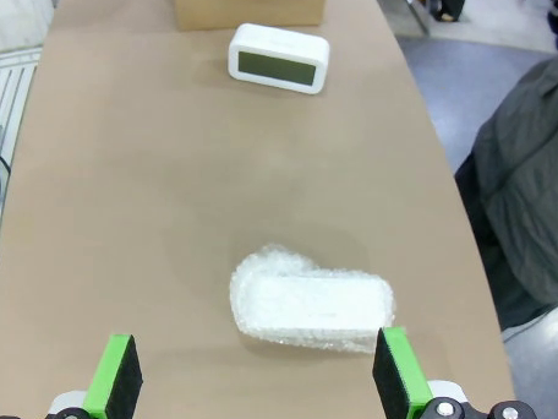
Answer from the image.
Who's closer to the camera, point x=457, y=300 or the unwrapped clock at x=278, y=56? The closer one is point x=457, y=300.
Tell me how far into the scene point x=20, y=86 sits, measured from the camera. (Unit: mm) The camera is 770 mm from point x=20, y=86.
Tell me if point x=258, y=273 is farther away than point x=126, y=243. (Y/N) N
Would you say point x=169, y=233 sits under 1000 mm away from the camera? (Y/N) Y
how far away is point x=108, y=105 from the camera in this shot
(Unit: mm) 588 mm, roughly.
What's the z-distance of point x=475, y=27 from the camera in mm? About 2349 mm.
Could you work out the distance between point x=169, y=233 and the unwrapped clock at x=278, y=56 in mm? That's roughly 276 mm.
